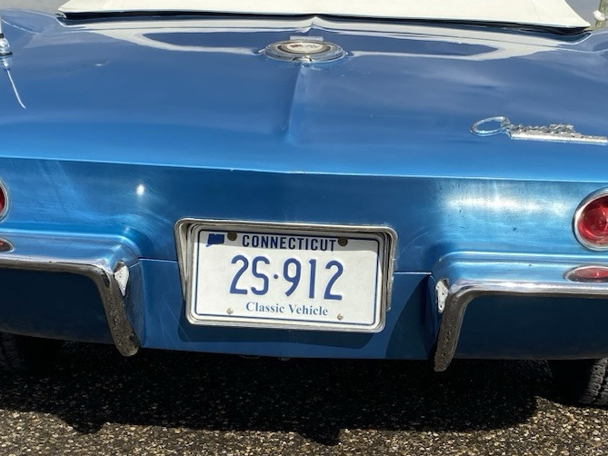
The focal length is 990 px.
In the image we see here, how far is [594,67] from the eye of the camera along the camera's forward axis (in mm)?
2652

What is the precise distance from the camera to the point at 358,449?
108 inches

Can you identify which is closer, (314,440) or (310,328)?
(310,328)

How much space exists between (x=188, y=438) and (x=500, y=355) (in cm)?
93

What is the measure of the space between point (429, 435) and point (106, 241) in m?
1.21

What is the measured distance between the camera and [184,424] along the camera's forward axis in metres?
2.86

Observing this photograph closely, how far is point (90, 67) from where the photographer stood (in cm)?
249

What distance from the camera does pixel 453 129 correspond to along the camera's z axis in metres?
2.19

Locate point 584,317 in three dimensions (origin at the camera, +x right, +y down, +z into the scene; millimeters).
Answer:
(627, 201, 2226)

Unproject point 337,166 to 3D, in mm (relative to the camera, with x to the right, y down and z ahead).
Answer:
(70, -129, 2082)

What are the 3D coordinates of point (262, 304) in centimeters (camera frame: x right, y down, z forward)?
(-9, 17, 219)

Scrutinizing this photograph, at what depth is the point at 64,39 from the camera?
279 cm

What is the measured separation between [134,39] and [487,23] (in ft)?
3.83

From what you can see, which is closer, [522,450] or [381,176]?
[381,176]

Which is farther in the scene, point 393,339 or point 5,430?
point 5,430

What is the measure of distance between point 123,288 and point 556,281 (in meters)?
0.92

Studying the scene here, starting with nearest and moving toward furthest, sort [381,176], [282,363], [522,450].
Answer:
[381,176], [522,450], [282,363]

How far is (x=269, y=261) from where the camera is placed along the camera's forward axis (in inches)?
86.0

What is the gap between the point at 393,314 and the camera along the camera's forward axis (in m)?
2.21

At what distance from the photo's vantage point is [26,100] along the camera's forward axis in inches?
90.8

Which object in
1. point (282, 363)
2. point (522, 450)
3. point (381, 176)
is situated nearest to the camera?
point (381, 176)

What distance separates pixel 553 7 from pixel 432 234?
1.45 m

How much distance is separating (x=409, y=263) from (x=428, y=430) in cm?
90
